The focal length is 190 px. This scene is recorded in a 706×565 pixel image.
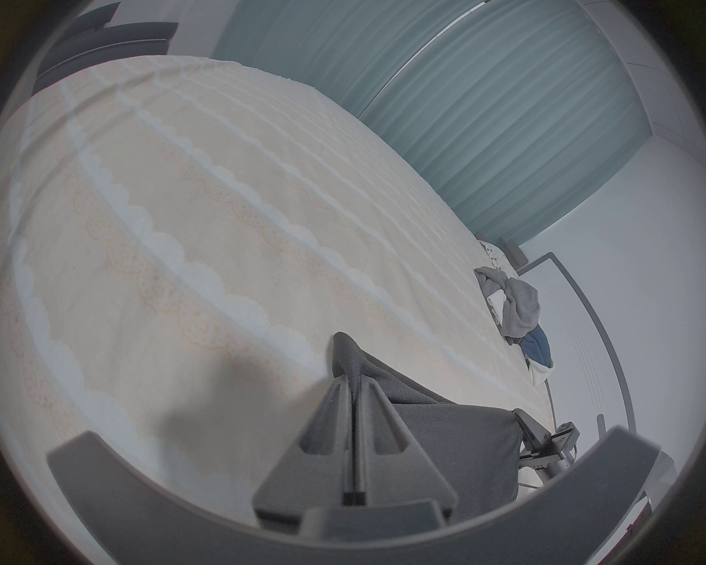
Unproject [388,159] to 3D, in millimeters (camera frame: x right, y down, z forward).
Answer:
(126, -429, 589)

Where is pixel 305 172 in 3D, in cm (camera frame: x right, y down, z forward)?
(-5.3, -12.5, 19.5)

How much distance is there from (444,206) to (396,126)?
28.92 inches

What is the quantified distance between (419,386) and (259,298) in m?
0.130

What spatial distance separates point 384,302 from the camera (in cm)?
16.4

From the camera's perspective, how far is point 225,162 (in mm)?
128

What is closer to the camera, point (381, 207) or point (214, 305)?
point (214, 305)

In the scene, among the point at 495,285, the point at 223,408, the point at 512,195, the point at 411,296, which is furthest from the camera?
the point at 512,195

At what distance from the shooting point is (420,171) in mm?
1247

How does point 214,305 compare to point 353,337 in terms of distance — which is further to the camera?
point 353,337

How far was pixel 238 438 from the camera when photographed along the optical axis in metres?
0.058

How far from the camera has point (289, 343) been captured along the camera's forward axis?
0.097 metres

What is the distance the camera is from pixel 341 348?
4.15 inches

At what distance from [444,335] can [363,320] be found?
12.2 centimetres

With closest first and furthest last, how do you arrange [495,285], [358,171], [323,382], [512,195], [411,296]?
[323,382]
[411,296]
[358,171]
[495,285]
[512,195]

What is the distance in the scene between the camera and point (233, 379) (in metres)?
0.071

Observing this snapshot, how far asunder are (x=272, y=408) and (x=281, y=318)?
0.046m

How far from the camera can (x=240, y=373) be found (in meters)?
0.074

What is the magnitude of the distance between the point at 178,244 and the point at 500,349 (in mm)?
524

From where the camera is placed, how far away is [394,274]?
198 millimetres

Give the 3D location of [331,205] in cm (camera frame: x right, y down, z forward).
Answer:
(-2.1, -8.1, 19.2)

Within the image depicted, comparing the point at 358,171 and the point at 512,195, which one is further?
the point at 512,195

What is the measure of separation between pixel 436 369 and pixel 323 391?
0.121m
